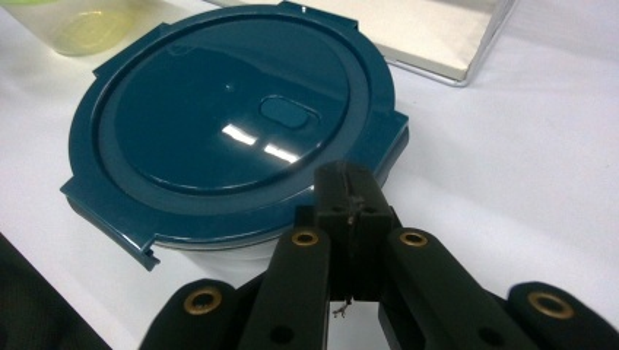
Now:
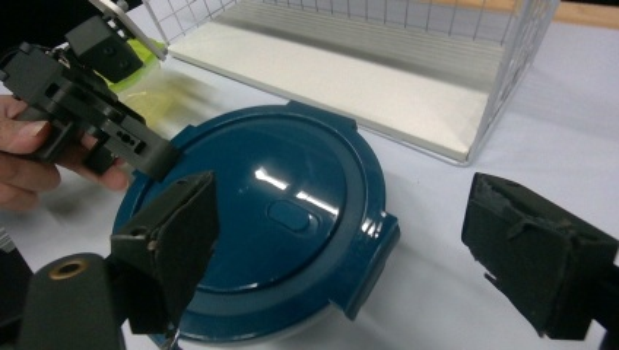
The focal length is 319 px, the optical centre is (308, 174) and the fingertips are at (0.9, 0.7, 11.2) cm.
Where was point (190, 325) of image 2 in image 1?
[171, 227]
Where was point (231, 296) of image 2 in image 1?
[216, 196]
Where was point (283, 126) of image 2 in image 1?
[275, 26]
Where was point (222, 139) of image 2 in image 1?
[204, 37]
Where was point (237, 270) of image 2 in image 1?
[226, 169]
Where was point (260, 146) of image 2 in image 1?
[247, 43]
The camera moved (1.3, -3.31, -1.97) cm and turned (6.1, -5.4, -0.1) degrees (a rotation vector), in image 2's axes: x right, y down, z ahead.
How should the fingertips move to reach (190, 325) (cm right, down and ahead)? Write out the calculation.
Same point in image 1: (171, 227)
Lens distortion: small
With the camera's turn undone = (171, 227) rotated by (-6.1, 5.4, 0.1) degrees = (203, 260)
Disparity in y = 260 - 325 = -65 px
Pixels from centre = 260 - 174 = 86 px
Depth = (focal length * move down - pixels from centre * move ahead) / disparity = (319 * (-3.31) - 86 * (-1.97)) / (-65) = (-1055.89 - (-169.42)) / (-65) = -886.47 / (-65) = 13.6 cm
Right of the camera = (x - centre x) * depth / focal length = (190 - 308) * 13.6 / 319 = -5.0 cm
Down from the camera = (y - centre y) * depth / focal length = (325 - 174) * 13.6 / 319 = 6.4 cm
From the fingertips = (right, down, depth) - fingertips = (-5.0, 6.4, 13.6) - (0.9, 0.7, 11.2) = (-5.9, 5.7, 2.4) cm
Between the fingers? no
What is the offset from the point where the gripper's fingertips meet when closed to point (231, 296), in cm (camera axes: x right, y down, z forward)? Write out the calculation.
Same point in image 1: (216, 196)
Lens distortion: small
With the camera's turn undone = (216, 196) rotated by (-6.1, 5.4, 0.1) degrees = (247, 230)
Disparity in y = 230 - 296 = -66 px
Pixels from centre = 230 - 174 = 56 px
Depth = (focal length * move down - pixels from centre * move ahead) / disparity = (319 * (-3.31) - 56 * (-1.97)) / (-66) = (-1055.89 - (-110.32)) / (-66) = -945.57 / (-66) = 14.3 cm
Right of the camera = (x - centre x) * depth / focal length = (231 - 308) * 14.3 / 319 = -3.5 cm
Down from the camera = (y - centre y) * depth / focal length = (296 - 174) * 14.3 / 319 = 5.5 cm
From the fingertips = (right, down, depth) - fingertips = (-3.5, 5.5, 14.3) - (0.9, 0.7, 11.2) = (-4.4, 4.8, 3.1) cm
Between the fingers? no
